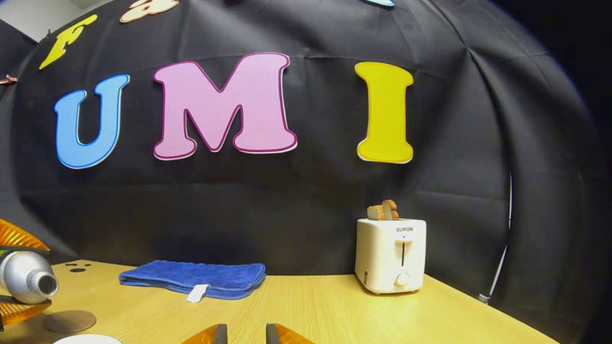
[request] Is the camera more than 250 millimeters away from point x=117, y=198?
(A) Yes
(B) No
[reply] (A)
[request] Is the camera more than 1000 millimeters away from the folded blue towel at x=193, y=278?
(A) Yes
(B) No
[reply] (B)
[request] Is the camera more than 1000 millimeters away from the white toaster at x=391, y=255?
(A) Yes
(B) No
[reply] (B)
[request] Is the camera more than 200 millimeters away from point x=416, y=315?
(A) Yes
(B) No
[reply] (A)
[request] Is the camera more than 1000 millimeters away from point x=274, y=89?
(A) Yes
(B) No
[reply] (B)
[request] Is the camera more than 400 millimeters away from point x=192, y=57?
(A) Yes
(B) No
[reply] (A)
